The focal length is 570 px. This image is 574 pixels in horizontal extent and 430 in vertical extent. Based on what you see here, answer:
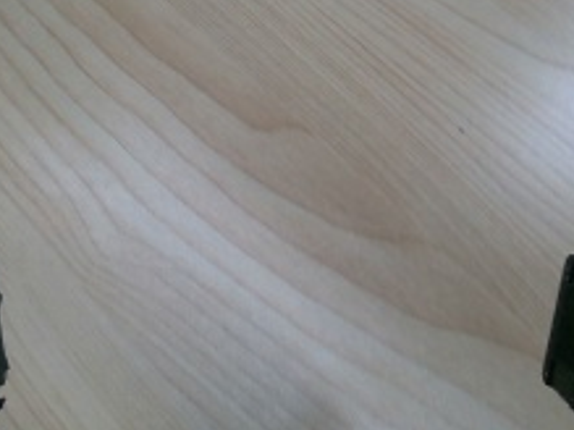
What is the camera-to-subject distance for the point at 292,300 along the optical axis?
6.28 inches

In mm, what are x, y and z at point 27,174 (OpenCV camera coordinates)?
(-75, -12, 158)

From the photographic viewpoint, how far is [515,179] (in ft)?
0.632

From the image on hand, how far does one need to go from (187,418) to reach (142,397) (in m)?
0.013

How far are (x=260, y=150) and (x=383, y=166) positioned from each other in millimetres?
39

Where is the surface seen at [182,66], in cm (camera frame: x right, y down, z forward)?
(-3.4, -4.8, 18.4)

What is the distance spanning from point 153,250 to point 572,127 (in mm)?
149

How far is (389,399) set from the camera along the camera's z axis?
0.154 meters

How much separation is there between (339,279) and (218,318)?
3.7 cm

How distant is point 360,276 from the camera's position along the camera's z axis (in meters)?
0.167

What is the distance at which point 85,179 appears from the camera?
0.161m

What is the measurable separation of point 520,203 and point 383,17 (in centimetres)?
8.0

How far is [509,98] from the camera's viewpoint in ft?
0.678

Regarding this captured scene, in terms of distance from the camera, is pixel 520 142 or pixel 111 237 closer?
pixel 111 237

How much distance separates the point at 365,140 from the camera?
0.187 m

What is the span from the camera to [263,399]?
147 millimetres

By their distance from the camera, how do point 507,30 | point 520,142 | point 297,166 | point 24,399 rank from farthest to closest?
point 507,30
point 520,142
point 297,166
point 24,399

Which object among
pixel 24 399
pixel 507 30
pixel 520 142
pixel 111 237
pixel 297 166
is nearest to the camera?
pixel 24 399

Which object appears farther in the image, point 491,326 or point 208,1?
point 208,1

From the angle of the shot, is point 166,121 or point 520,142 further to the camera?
point 520,142

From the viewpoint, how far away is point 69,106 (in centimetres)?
17.0

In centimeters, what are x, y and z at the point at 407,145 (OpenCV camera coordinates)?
(3.8, -2.2, 18.9)

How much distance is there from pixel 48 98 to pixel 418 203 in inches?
4.65
